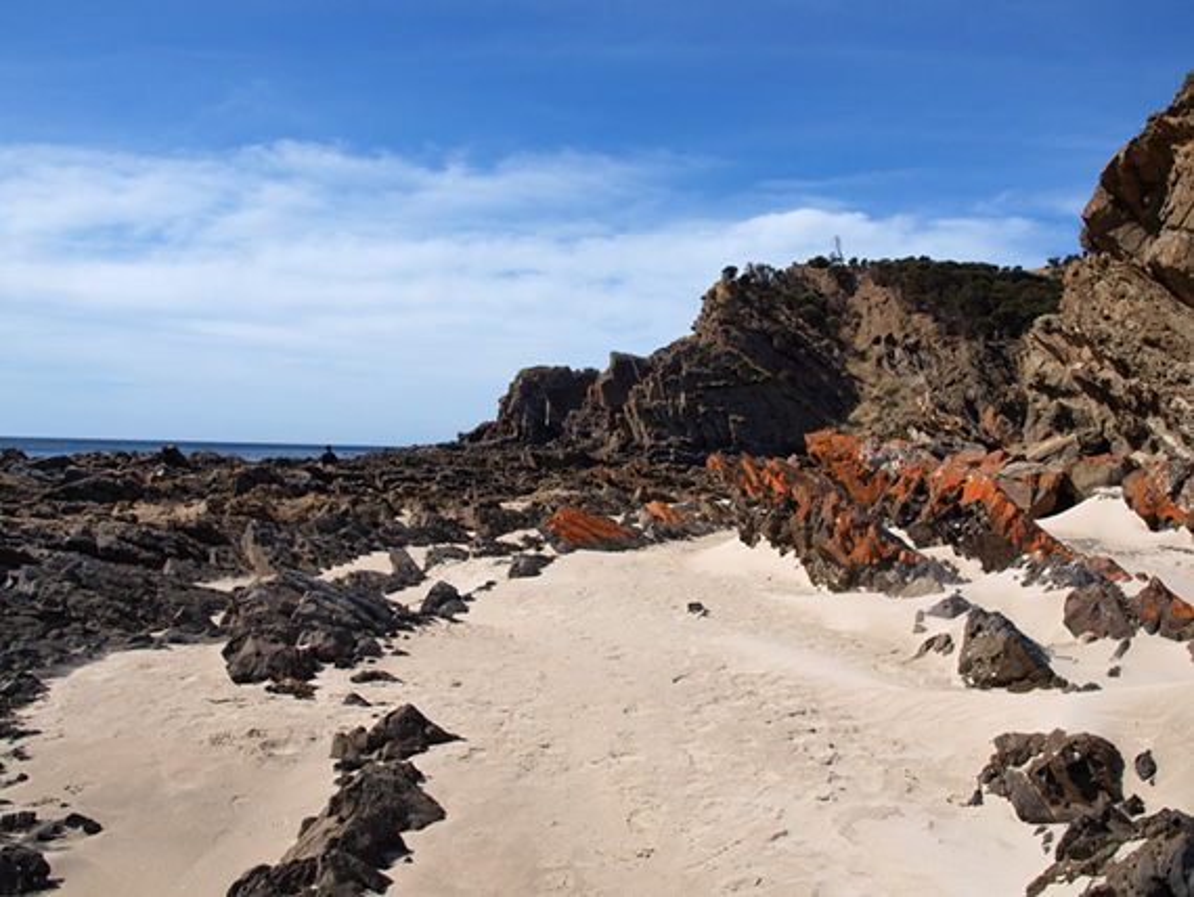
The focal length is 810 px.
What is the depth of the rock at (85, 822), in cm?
505.7
